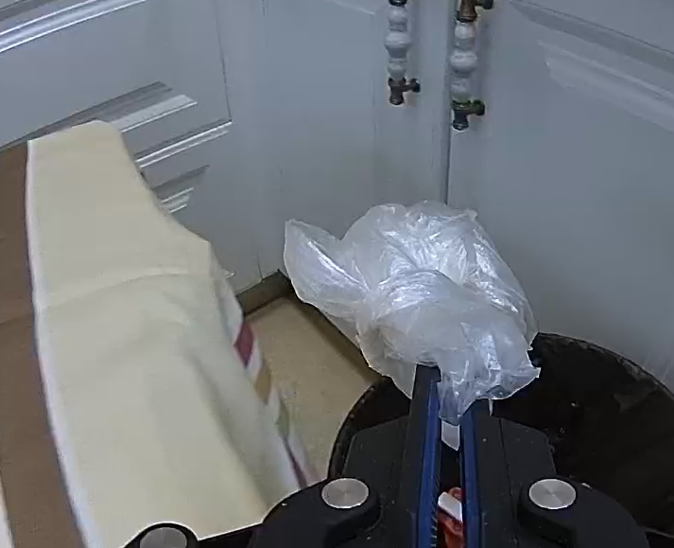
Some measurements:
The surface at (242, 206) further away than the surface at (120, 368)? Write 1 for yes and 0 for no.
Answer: 1
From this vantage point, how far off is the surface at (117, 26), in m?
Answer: around 0.634 metres
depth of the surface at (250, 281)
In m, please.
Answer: around 1.016 metres
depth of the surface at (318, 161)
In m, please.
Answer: around 0.721 metres
